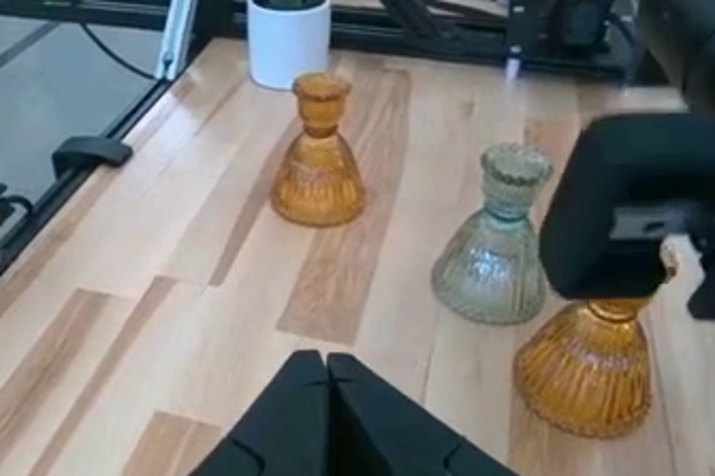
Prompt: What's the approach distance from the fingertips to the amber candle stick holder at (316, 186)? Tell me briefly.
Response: 36.3 centimetres more.

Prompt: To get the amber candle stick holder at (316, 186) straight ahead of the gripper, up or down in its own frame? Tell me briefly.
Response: It's down in the gripper's frame.

